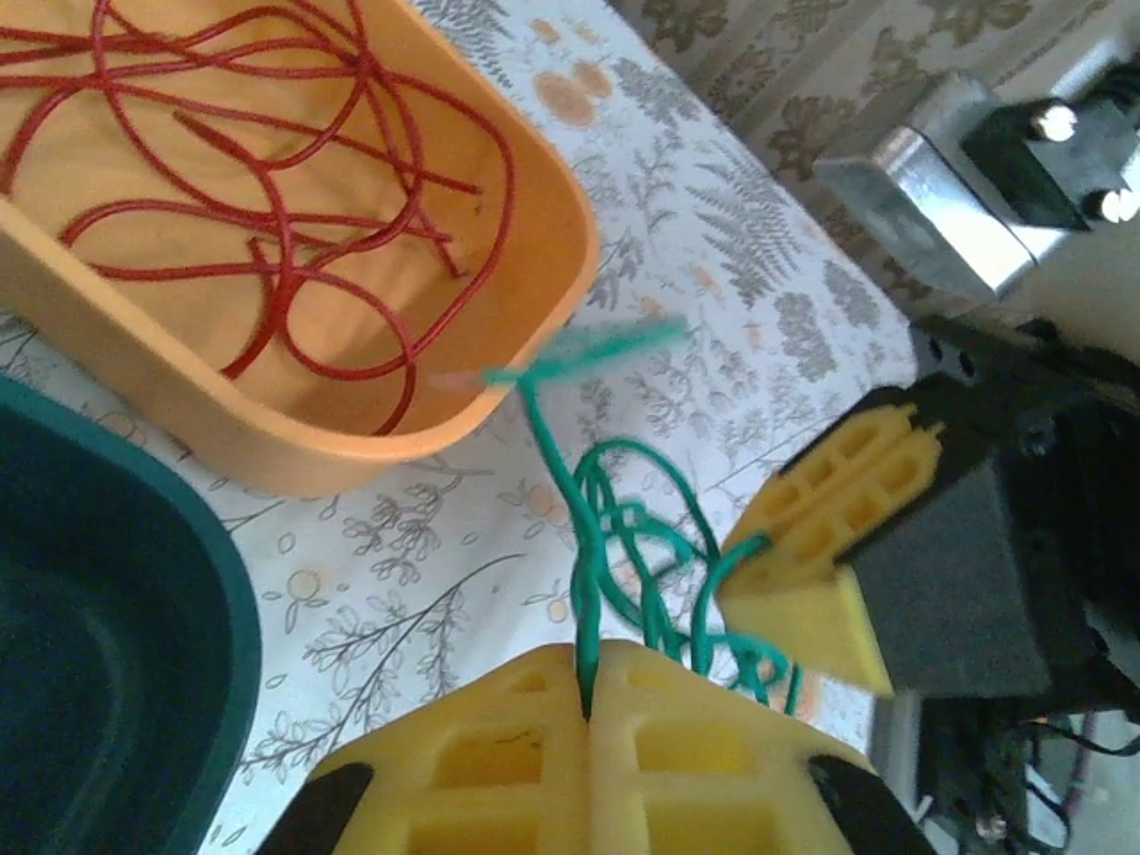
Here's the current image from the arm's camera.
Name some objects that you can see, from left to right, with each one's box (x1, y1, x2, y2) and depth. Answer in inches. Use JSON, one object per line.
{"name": "orange plastic container", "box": [0, 0, 598, 495], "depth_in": 6.1}
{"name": "dark green plastic container", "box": [0, 378, 260, 855], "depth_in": 6.8}
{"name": "red string", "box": [0, 0, 515, 435], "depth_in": 7.4}

